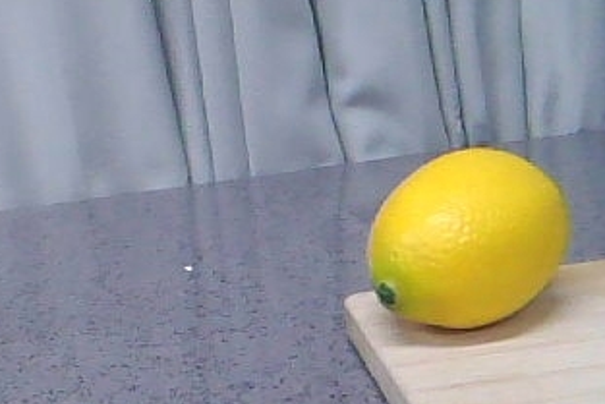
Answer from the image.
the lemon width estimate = 76 millimeters
